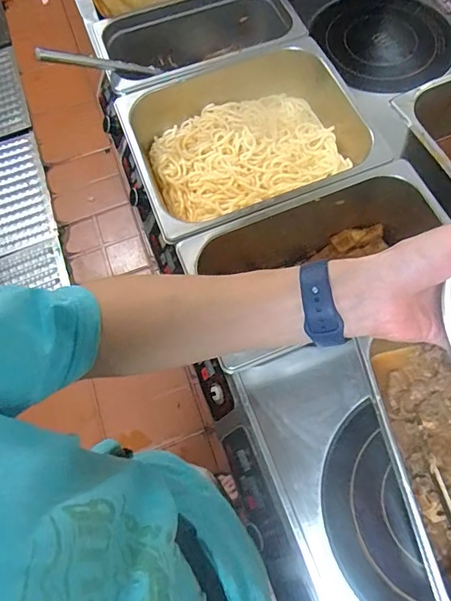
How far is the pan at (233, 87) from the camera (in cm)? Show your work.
Endpoints: (139, 174), (350, 95)
Real span ~ 33.6 cm
Apparent span = sqrt((350 - 139)**2 + (174 - 95)**2) = 225 px
Focal length ~ 460 px
Depth = focal length * real span / apparent span = 460 * 33.6 / 225 = 68.7 cm
